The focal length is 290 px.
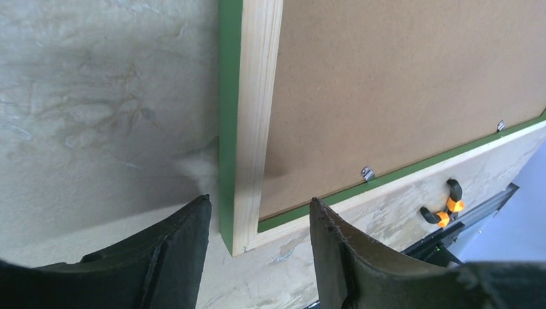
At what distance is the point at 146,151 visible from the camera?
12.2cm

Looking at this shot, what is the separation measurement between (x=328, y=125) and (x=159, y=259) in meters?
0.113

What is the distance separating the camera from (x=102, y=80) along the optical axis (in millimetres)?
98

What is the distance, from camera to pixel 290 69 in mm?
128

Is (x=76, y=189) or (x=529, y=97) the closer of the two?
(x=76, y=189)

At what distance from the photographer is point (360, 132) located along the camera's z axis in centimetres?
18.2

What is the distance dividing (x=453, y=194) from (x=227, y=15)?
0.382m

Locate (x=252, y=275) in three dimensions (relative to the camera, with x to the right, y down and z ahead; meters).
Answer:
(-0.017, 0.098, 0.232)

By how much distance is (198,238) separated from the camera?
12.1cm

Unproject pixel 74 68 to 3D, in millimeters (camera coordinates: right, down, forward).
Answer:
(-64, -28, 92)

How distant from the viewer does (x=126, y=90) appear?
104 millimetres

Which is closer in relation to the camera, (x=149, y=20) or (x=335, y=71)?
(x=149, y=20)

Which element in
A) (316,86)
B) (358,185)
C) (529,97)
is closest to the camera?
(316,86)

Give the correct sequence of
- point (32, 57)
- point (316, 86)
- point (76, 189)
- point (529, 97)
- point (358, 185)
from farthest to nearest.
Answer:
point (529, 97), point (358, 185), point (316, 86), point (76, 189), point (32, 57)

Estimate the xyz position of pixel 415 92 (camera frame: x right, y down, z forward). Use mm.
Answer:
(95, -41, 188)

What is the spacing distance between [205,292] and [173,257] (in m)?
0.137

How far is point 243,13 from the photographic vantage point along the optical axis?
9.3 centimetres

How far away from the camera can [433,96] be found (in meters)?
0.201

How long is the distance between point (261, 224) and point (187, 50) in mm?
111

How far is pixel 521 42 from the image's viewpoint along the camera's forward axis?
21.9 centimetres

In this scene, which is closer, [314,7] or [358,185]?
[314,7]

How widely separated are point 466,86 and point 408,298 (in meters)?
0.224

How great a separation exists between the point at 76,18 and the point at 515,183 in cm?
80.3
